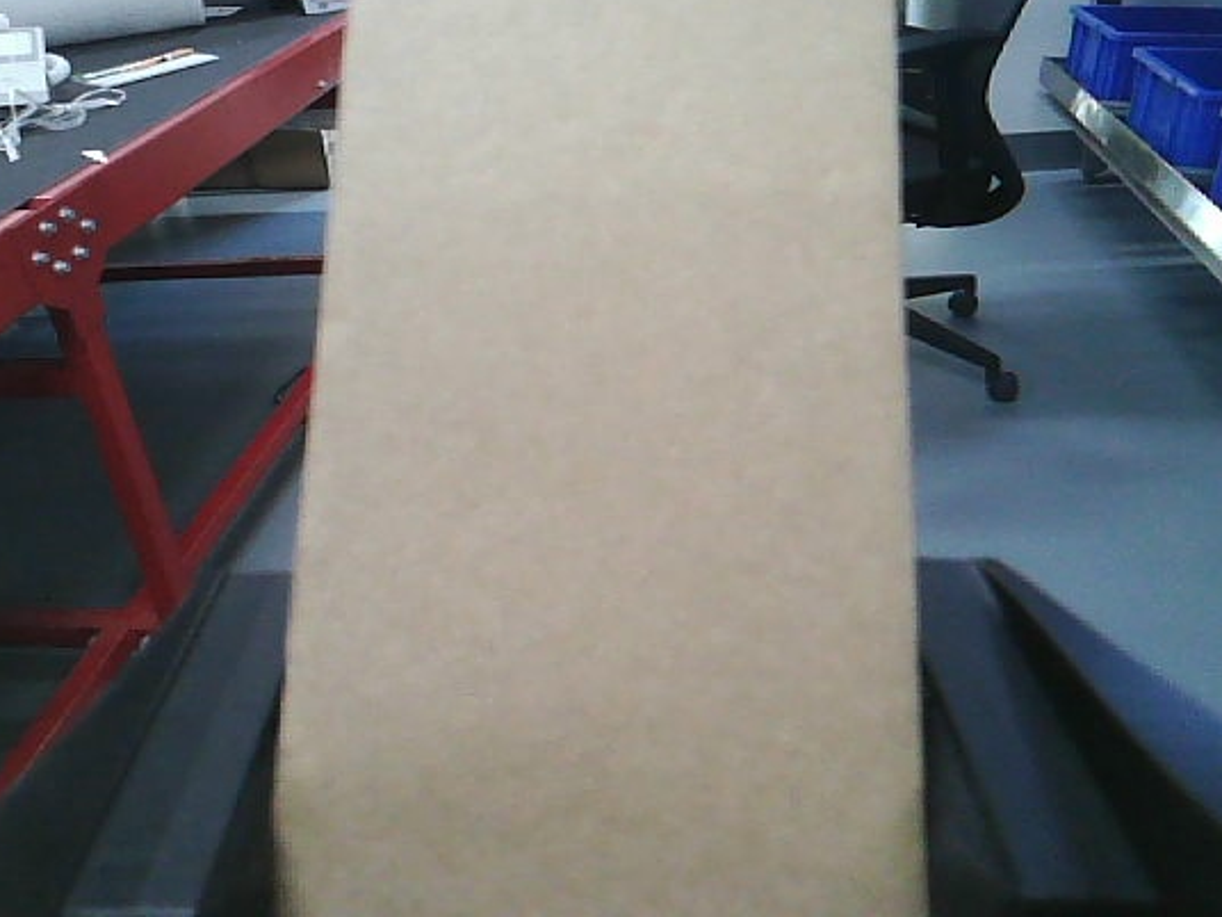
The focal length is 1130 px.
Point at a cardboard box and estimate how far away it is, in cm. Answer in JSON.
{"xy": [607, 393], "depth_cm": 8.5}
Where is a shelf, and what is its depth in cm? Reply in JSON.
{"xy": [1200, 211], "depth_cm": 197.1}
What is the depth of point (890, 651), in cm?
8.3
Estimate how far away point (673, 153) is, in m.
0.089
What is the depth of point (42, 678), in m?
1.642
